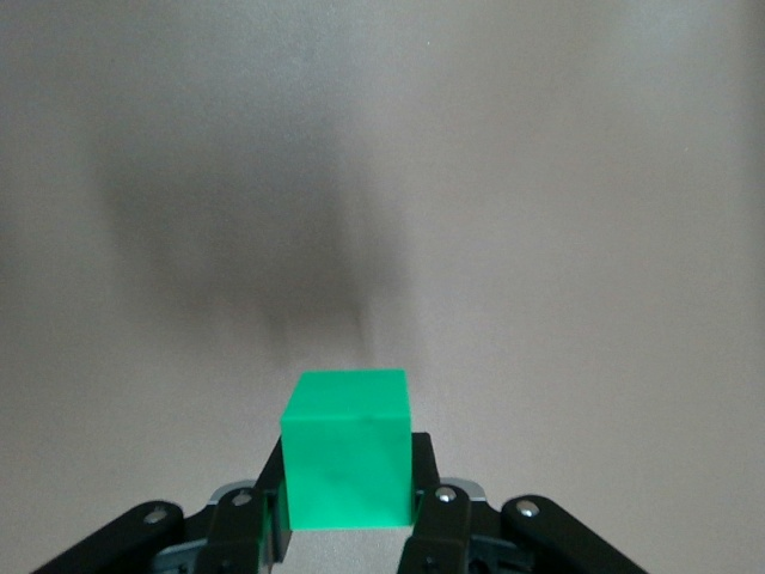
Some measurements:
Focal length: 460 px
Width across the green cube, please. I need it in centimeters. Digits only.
3.4
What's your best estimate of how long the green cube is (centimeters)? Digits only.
4.8
